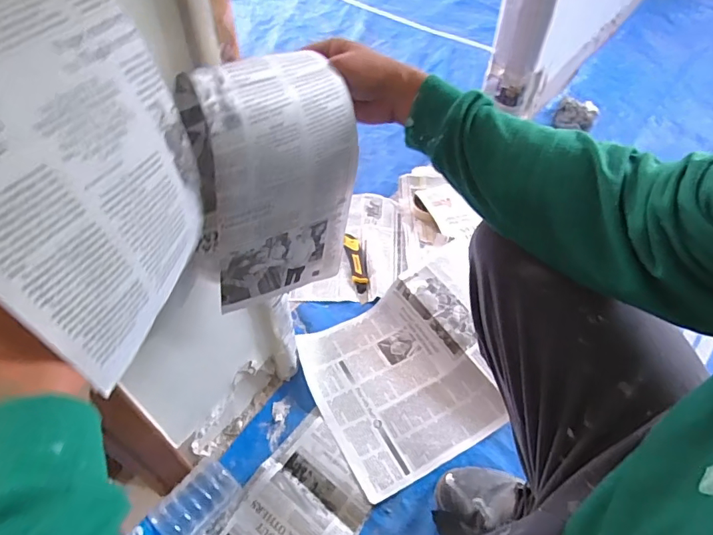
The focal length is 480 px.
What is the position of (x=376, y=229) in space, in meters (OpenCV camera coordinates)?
(0.047, -0.088, 1.098)

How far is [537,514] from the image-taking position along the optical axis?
1.283 ft

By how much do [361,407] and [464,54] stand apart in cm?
126.4

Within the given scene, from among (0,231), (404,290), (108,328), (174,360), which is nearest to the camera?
(0,231)

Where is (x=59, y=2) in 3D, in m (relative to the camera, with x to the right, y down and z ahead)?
(-0.159, -0.142, 0.256)

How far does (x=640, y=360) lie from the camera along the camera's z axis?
41.3cm

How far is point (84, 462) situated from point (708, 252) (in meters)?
0.391

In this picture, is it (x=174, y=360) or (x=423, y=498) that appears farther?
(x=423, y=498)

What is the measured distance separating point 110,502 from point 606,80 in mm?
1684

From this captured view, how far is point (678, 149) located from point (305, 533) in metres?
1.308

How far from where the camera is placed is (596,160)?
1.278 ft

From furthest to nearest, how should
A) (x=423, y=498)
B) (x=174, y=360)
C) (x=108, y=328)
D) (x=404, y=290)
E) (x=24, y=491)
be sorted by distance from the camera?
(x=404, y=290) → (x=423, y=498) → (x=174, y=360) → (x=108, y=328) → (x=24, y=491)

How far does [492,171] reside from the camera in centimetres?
42.7

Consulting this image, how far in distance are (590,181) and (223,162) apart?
0.298 m

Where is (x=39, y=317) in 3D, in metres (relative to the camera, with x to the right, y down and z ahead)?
(-0.172, 0.027, 0.259)

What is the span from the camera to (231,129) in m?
0.384

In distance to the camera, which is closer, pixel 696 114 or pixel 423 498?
pixel 423 498

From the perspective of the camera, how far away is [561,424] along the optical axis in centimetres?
43.6

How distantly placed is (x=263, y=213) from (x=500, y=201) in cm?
22.6

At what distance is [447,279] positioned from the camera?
913 millimetres

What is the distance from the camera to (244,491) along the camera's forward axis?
736 mm

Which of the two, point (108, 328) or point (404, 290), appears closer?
point (108, 328)

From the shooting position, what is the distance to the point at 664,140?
1298 mm
